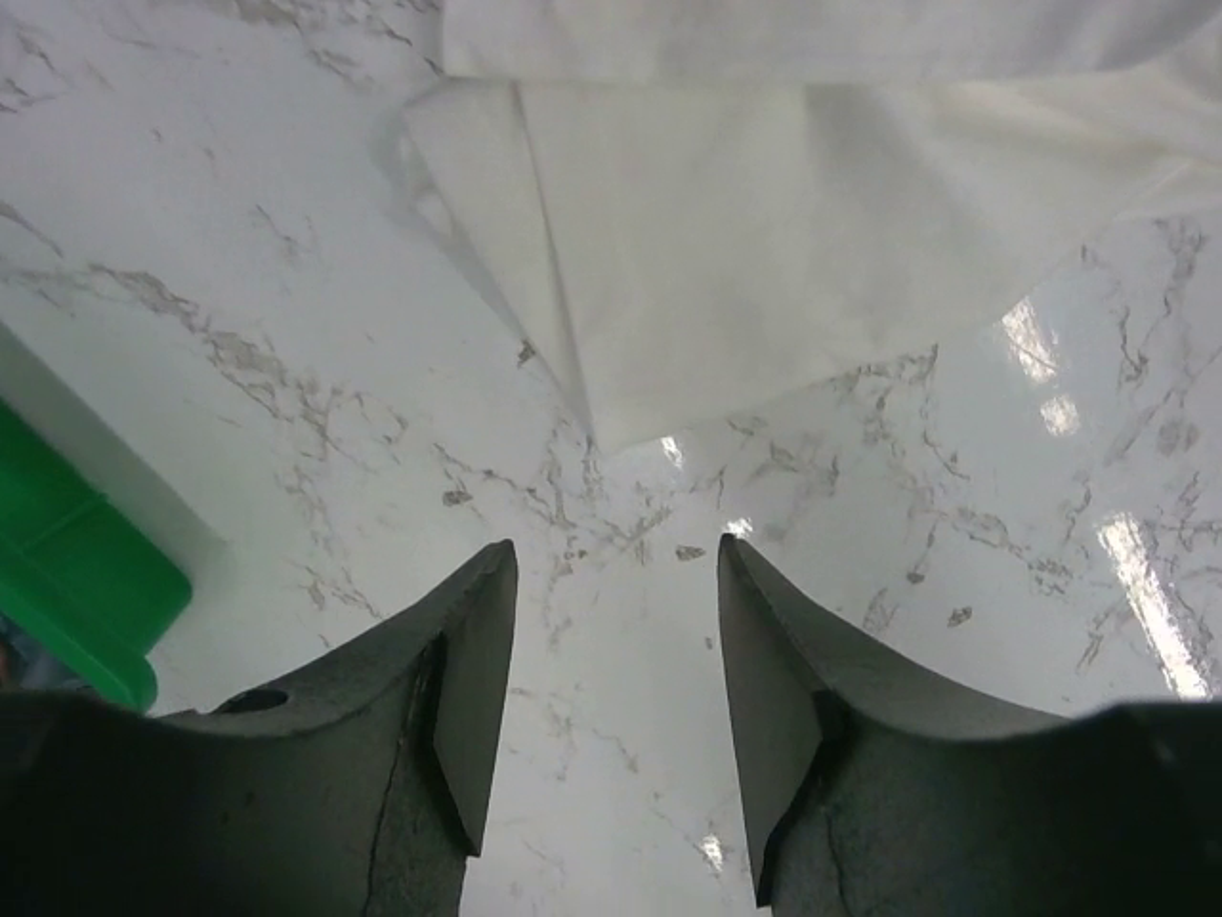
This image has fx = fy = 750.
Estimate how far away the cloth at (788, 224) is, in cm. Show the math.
True size ≈ 18.2 cm
Edges: (453, 224), (1104, 224)
Size in the image = 1104 - 453 = 651 px
Depth = focal length * true size / size in the image = 750 * 18.2 / 651 = 21.0 cm
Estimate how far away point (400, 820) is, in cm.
7.4
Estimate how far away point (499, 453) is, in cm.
25.8
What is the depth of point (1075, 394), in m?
0.240
